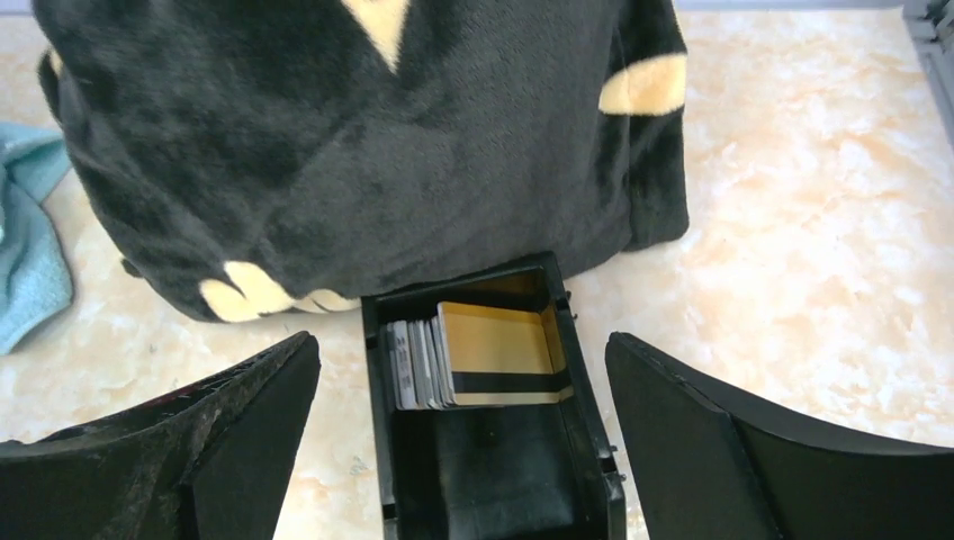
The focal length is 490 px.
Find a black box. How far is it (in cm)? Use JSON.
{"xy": [498, 473], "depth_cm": 31.8}
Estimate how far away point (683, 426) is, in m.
0.10
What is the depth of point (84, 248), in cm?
41.1
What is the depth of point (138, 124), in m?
0.21
